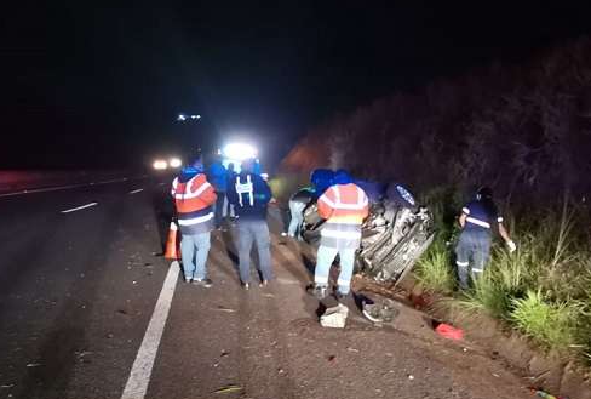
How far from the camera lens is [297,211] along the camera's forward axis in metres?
9.66

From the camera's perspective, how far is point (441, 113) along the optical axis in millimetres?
18679

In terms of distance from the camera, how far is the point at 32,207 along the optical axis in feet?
44.6

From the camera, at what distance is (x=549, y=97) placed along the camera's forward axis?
12.6 meters

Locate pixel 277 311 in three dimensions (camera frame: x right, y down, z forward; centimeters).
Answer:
(-22, 133, 557)

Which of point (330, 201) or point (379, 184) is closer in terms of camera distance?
point (330, 201)

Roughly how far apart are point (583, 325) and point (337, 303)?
2488mm

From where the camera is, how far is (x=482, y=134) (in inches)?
547

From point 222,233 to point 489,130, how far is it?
816cm

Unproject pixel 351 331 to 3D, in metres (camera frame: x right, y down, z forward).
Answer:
(0.58, 1.40, 5.05)

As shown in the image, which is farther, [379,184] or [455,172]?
[455,172]

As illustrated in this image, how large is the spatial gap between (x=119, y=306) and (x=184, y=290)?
3.19ft

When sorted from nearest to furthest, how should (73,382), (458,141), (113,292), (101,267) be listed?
(73,382), (113,292), (101,267), (458,141)

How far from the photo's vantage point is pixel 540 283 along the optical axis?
17.8 feet

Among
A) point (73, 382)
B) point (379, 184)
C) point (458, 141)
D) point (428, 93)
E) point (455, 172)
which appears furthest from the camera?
point (428, 93)

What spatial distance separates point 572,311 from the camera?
4.78 meters

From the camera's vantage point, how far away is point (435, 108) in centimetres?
1939

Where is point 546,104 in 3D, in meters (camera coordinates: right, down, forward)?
(6.05, -2.28, 12.24)

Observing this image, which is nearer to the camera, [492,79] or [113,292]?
[113,292]

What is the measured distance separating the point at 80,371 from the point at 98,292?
2150 mm

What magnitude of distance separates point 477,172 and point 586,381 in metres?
9.70

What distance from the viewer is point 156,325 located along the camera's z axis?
4810mm

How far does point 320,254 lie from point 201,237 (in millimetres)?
1611
